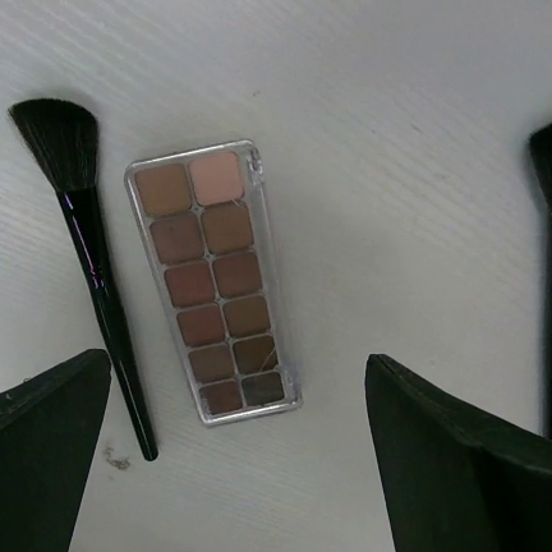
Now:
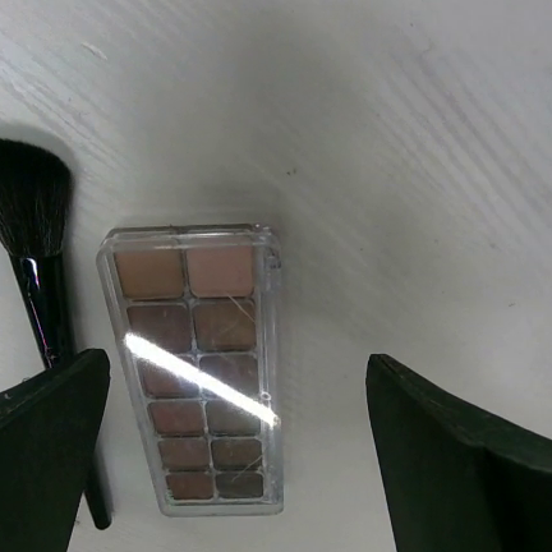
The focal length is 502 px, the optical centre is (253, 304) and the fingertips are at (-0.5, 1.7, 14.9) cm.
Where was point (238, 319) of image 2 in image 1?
[237, 219]
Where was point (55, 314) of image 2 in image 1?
[95, 239]
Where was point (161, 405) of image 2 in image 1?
[187, 314]
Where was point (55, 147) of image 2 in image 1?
[83, 101]
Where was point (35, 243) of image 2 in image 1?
[76, 176]
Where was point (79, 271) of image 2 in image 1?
[112, 195]
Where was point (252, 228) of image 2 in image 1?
[233, 141]
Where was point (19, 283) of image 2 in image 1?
[65, 214]
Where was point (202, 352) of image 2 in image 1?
[213, 255]
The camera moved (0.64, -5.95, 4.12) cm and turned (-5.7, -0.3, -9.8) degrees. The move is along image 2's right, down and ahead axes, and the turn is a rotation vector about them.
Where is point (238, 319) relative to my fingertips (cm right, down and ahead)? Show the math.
Same point in image 1: (237, 219)
Lens distortion: small
Corrected for the turn = (237, 219) rotated by (5.7, 0.3, 9.8) degrees = (259, 166)
Parallax in y = 166 - 319 = -153 px
Pixels from centre = 166 - 304 = -138 px
Depth = (focal length * move down - pixels from centre * move ahead) / parallax = (502 * (-5.95) - (-138) * 4.12) / (-153) = (-2986.9 - (-568.56)) / (-153) = -2418.34 / (-153) = 15.8 cm
Right of the camera = (x - centre x) * depth / focal length = (238 - 253) * 15.8 / 502 = -0.5 cm
Down from the camera = (y - centre y) * depth / focal length = (319 - 304) * 15.8 / 502 = 0.5 cm
From the fingertips = (right, down, depth) - fingertips = (-0.5, 0.5, 15.8) - (-0.5, 1.7, 14.9) = (0.0, -1.2, 0.9) cm
Would closing now pinch that exact spot? maybe
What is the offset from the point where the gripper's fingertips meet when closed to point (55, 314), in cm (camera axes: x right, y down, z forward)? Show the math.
Same point in image 1: (95, 239)
Lens distortion: small
Corrected for the turn = (95, 239) rotated by (5.7, 0.3, 9.8) degrees = (113, 161)
Parallax in y = 161 - 314 = -153 px
Pixels from centre = 161 - 304 = -143 px
Depth = (focal length * move down - pixels from centre * move ahead) / parallax = (502 * (-5.95) - (-143) * 4.12) / (-153) = (-2986.9 - (-589.16)) / (-153) = -2397.74 / (-153) = 15.7 cm
Right of the camera = (x - centre x) * depth / focal length = (55 - 253) * 15.7 / 502 = -6.2 cm
Down from the camera = (y - centre y) * depth / focal length = (314 - 304) * 15.7 / 502 = 0.3 cm
From the fingertips = (right, down, depth) - fingertips = (-6.2, 0.3, 15.7) - (-0.5, 1.7, 14.9) = (-5.7, -1.4, 0.8) cm
Would closing now pinch that exact spot? no
